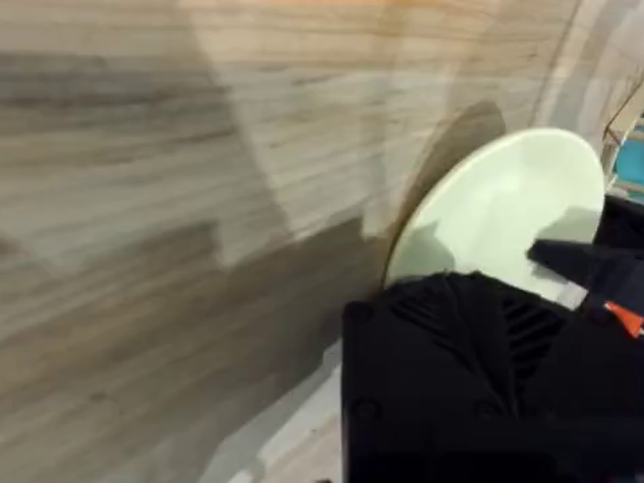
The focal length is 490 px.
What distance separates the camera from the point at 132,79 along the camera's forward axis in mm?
84

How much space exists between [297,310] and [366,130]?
58 mm

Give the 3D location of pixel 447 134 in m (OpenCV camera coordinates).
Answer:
(0.046, -0.039, 0.180)

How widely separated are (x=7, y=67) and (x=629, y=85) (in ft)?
1.65

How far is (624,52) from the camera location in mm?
368

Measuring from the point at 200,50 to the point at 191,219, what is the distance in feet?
0.11

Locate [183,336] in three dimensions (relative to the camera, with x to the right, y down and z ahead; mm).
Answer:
(-33, 22, 116)

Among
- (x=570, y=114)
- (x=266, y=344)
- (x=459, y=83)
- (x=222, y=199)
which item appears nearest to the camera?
(x=222, y=199)

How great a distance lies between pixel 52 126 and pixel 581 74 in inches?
12.25

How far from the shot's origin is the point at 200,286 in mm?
115

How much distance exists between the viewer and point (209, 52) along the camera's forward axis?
0.09 meters

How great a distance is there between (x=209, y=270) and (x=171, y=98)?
0.135ft

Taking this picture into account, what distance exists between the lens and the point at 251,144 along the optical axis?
11.0 centimetres

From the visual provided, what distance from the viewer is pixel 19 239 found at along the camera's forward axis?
79mm

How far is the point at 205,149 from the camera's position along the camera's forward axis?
0.10 meters

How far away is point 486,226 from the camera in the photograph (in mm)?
198

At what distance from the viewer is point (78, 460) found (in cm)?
10.6

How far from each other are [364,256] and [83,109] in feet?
0.36

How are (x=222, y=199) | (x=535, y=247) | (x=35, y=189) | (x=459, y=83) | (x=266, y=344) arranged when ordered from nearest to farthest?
(x=35, y=189)
(x=222, y=199)
(x=266, y=344)
(x=459, y=83)
(x=535, y=247)

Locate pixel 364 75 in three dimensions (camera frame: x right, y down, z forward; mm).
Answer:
(11, -45, 132)

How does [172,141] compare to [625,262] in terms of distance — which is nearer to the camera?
[172,141]

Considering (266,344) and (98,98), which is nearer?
(98,98)
